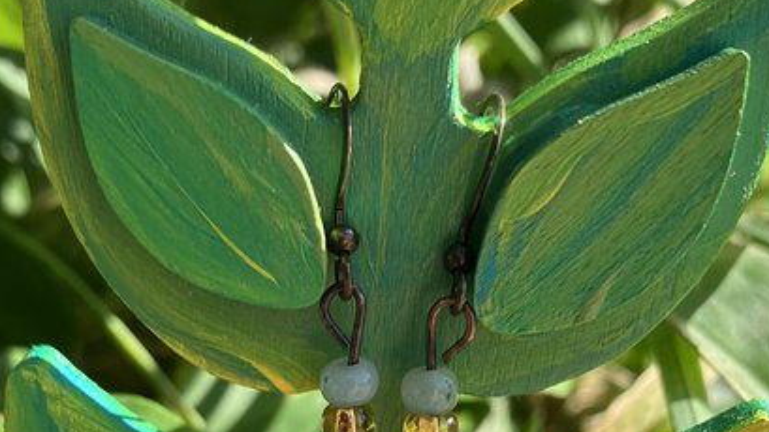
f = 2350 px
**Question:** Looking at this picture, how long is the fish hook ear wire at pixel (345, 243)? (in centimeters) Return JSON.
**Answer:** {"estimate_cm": 2.3}

